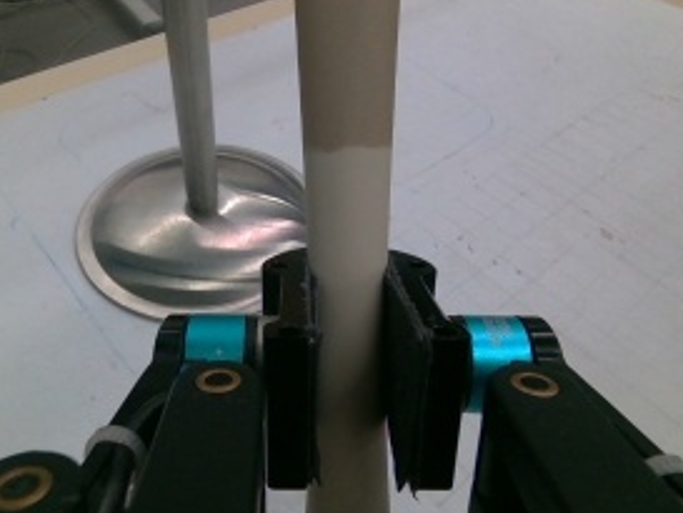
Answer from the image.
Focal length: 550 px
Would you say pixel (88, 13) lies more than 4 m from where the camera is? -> No.
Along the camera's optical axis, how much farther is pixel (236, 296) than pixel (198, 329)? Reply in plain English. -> Approximately 0.201 m.
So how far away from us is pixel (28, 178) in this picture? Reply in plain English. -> The depth is 0.332 m.
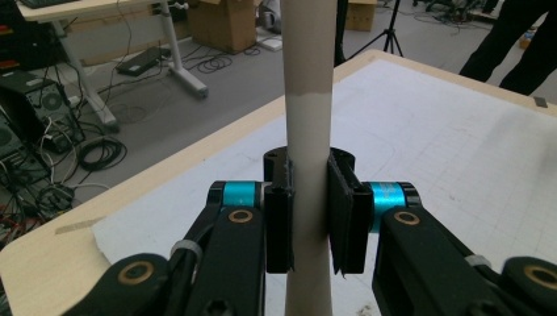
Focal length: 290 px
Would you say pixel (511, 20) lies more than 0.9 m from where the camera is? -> Yes.
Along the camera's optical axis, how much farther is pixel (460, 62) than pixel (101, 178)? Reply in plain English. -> Approximately 0.983 m.
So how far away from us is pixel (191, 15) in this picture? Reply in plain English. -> The depth is 2.403 m.
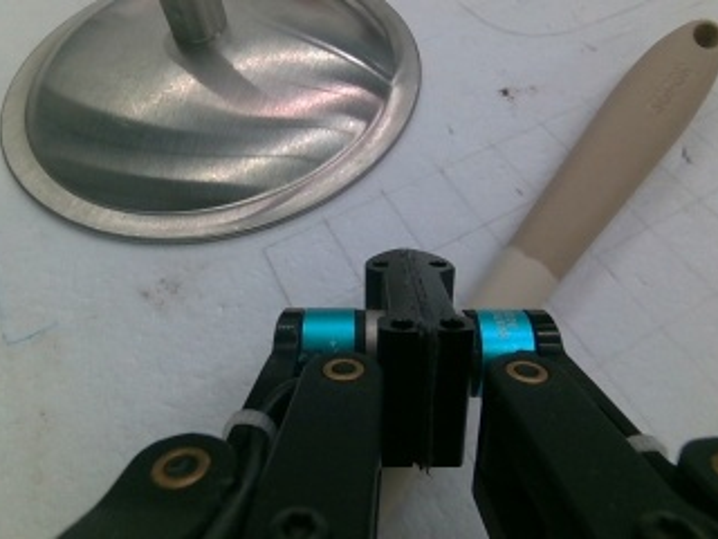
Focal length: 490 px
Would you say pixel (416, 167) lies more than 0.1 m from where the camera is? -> Yes.
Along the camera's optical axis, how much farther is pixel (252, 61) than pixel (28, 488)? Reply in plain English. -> Approximately 0.057 m.
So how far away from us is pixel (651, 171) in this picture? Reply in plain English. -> The depth is 0.147 m.
